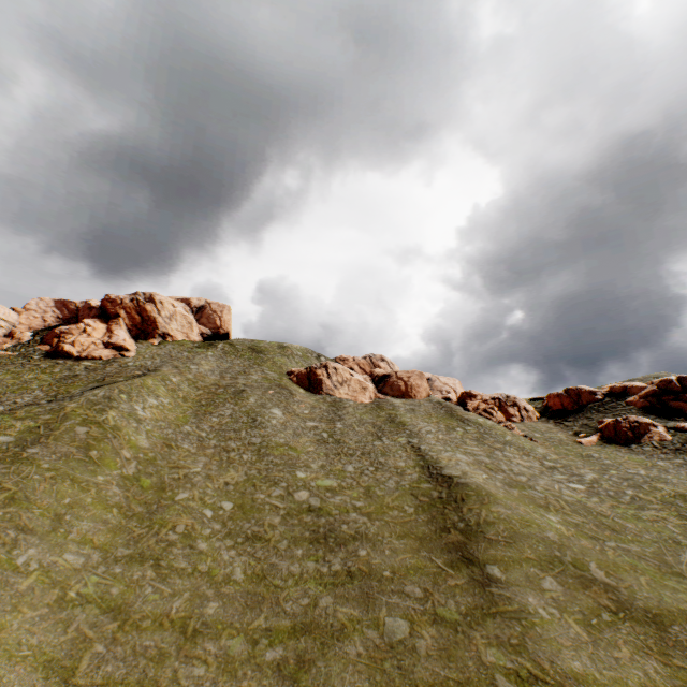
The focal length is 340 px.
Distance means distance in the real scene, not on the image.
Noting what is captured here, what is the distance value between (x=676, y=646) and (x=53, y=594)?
2778 centimetres

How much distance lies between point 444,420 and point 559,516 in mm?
21125

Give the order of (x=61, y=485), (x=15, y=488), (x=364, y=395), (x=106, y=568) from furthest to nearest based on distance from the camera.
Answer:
(x=364, y=395) → (x=61, y=485) → (x=15, y=488) → (x=106, y=568)

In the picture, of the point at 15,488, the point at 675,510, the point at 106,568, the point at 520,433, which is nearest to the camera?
the point at 106,568

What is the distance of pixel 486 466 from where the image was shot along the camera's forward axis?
108 feet

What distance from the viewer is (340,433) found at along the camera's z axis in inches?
1615

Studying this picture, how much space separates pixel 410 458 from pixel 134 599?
24.0 metres

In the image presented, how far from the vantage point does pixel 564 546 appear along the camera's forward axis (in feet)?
68.5

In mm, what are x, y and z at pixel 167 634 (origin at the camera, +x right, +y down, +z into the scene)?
(-7848, 13031, 15359)

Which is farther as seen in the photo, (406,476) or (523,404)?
(523,404)

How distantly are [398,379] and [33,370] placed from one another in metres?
56.5

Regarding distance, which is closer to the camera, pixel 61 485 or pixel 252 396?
pixel 61 485

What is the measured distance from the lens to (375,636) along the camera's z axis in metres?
15.5

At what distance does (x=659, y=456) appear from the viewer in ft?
124

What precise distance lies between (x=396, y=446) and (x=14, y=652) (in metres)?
30.2

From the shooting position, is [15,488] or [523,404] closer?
[15,488]

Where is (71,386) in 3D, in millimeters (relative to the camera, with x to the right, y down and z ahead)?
(-37183, 5941, 46938)

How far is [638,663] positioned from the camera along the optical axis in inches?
556

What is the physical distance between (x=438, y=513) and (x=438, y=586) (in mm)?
6851

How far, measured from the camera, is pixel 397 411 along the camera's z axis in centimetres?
4909

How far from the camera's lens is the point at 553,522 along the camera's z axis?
23812 millimetres

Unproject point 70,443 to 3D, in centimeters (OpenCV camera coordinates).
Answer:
(-2124, 780, 2670)

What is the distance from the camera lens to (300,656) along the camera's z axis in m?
14.7
